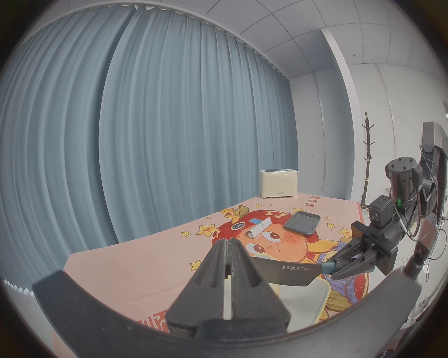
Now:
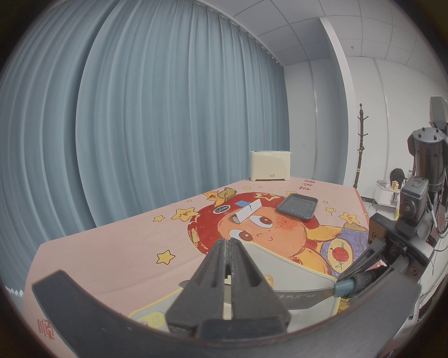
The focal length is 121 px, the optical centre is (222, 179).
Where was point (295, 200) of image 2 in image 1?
[301, 217]
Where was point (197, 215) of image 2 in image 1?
[217, 231]
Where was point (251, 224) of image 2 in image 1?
[262, 239]
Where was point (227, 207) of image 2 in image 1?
[242, 224]
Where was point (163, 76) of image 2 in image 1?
[179, 98]
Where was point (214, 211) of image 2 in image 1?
[232, 227]
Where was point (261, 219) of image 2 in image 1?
[271, 234]
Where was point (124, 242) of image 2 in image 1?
[159, 254]
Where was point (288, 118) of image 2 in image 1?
[296, 131]
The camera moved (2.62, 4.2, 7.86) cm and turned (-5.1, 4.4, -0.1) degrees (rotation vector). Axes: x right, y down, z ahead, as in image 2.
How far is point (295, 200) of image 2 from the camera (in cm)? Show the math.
Match in image 1: (301, 217)
Lens distortion: too large to triangulate
Depth ≈ 39.2 cm
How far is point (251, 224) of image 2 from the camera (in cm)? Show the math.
Match in image 1: (262, 239)
Lens distortion: too large to triangulate
Depth ≈ 29.3 cm
